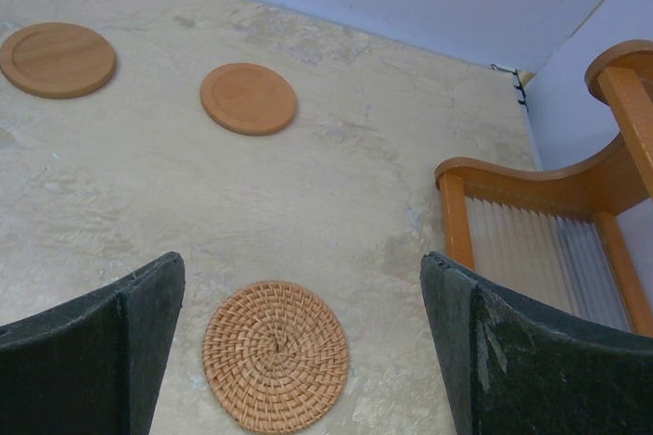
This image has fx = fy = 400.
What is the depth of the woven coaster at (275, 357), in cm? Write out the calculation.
Real size ≈ 9.7 cm
Edges: (217, 401), (334, 313)
Size in pixels = sqrt((334 - 217)^2 + (401 - 313)^2) = 146 px
Depth = focal length * real size / size in pixels = 400 * 9.7 / 146 = 26.6 cm
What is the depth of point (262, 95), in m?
0.384
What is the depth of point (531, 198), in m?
0.382
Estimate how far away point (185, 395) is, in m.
0.247
